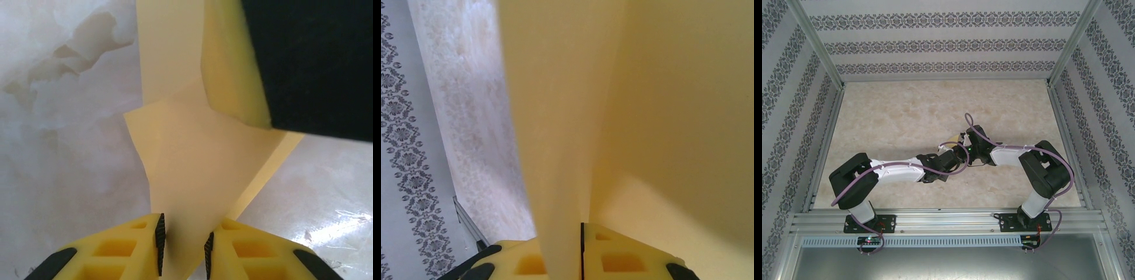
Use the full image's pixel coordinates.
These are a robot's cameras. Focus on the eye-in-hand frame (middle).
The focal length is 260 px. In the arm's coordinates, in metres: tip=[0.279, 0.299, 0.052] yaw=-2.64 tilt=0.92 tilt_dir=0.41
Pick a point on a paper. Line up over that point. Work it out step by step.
Paper: at (684, 111)
Where the gripper would land: (654, 196)
Error right in the picture: about 0.008 m
Error up in the picture: about 0.042 m
Picture right, in the arm's axes = (cos(yaw), sin(yaw)) = (cos(-2.64), sin(-2.64)) = (-0.877, -0.481)
Picture up, in the arm's axes = (-sin(yaw), cos(yaw)) = (0.481, -0.877)
Move = error right * picture right + error up * picture up = 0.008 * (-0.877, -0.481) + 0.042 * (0.481, -0.877) = (0.013, -0.041) m
Target = tip + move = (0.279, 0.299) + (0.013, -0.041) = (0.292, 0.258) m
Length of the move = sqrt(0.013^2 + (-0.041)^2) = 0.043 m
Already lined up (within 0.02 m)? 0.043 >= 0.02, so no
